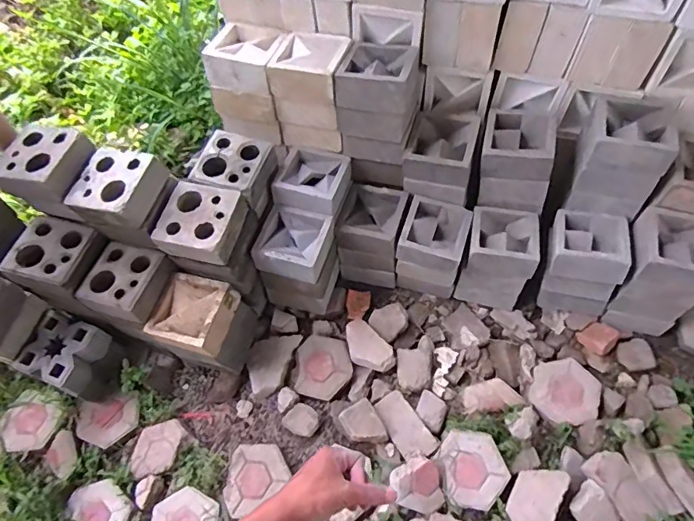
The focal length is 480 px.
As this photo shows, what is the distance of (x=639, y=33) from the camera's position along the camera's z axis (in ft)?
3.980

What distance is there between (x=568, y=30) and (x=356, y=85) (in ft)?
1.903

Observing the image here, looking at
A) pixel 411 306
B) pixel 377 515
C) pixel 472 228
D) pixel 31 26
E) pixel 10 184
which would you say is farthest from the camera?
pixel 31 26

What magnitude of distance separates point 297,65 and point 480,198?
0.688 meters

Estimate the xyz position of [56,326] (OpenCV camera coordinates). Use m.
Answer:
(-0.865, 0.196, 1.419)

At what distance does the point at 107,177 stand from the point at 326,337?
80.9cm

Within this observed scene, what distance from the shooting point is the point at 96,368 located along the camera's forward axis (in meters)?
1.467

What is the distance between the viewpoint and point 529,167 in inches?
55.27

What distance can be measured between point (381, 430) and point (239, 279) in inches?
24.29

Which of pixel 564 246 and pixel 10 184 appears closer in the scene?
pixel 10 184

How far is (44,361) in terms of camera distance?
4.532 feet

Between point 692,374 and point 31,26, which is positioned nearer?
point 692,374

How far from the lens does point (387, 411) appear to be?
1.474 m

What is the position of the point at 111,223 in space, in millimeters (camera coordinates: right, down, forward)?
(-618, -97, 1249)

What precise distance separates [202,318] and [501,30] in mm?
1141

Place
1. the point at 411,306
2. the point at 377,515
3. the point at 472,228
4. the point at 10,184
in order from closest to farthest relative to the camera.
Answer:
the point at 10,184
the point at 377,515
the point at 472,228
the point at 411,306

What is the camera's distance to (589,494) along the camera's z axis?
1.313 m

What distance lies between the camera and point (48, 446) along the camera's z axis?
56.62 inches

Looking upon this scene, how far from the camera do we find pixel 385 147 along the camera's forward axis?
4.730ft

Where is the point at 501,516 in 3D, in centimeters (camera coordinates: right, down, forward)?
(43.3, 71.6, 133.2)

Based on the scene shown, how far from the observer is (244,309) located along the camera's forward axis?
4.850 feet

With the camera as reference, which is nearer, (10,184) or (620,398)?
(10,184)

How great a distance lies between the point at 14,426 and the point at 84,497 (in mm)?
320
